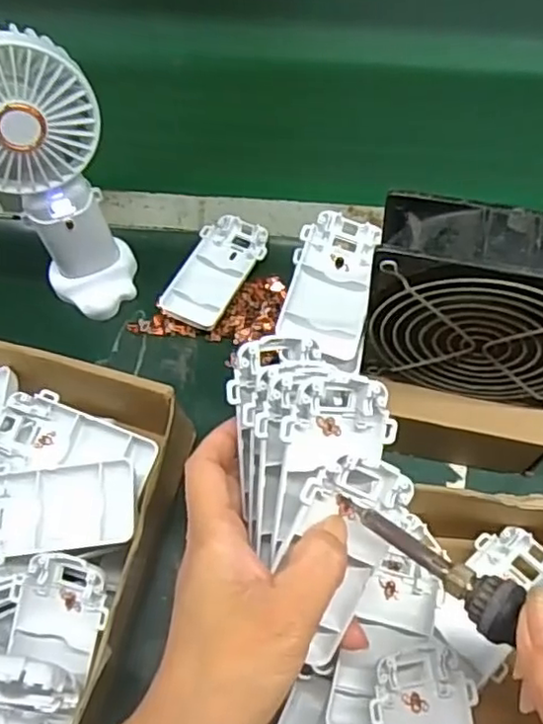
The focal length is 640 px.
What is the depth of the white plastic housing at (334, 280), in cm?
36.7
